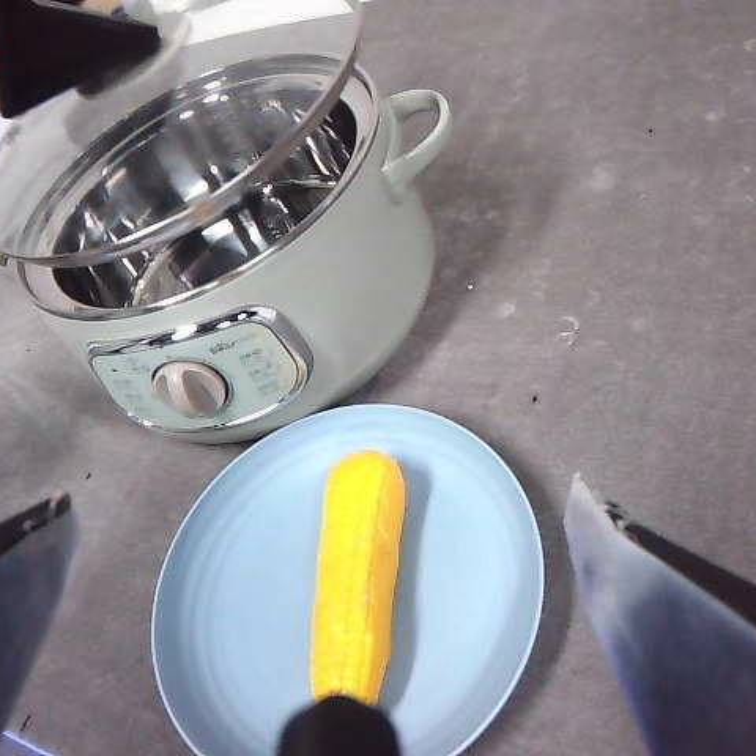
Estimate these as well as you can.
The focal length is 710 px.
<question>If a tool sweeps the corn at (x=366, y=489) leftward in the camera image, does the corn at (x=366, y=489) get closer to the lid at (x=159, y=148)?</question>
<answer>Yes.</answer>
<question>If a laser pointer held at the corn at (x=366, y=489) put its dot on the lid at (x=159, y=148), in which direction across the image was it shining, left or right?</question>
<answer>Left.</answer>
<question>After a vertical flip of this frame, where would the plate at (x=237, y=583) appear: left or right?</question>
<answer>Left.</answer>
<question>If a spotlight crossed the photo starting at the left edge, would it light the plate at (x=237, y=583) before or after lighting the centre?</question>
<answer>Before.</answer>
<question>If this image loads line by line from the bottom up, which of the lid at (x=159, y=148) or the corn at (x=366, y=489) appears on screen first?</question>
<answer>The corn.</answer>
